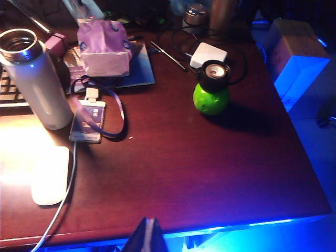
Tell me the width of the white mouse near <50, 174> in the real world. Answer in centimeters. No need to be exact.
7 cm

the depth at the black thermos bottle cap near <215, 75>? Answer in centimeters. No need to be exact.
48 cm

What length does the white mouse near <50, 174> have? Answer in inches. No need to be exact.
4 in

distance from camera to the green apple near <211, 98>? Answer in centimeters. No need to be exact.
50 cm

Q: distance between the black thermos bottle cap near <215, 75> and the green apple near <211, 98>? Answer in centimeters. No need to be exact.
5 cm

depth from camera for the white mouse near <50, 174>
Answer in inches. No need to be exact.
17 in

